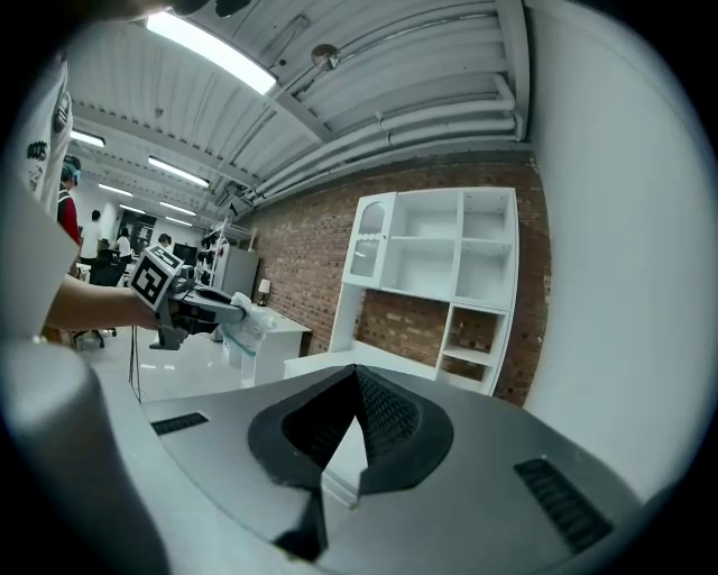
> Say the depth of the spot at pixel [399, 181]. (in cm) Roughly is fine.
around 141 cm
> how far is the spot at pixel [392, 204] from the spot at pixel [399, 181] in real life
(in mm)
around 586 mm
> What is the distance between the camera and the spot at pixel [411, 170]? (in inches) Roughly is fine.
around 54 in
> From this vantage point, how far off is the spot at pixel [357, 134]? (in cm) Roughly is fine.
around 118 cm
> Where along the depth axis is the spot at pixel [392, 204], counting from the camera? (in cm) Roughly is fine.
around 104 cm
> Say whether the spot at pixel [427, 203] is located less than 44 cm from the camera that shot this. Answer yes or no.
no
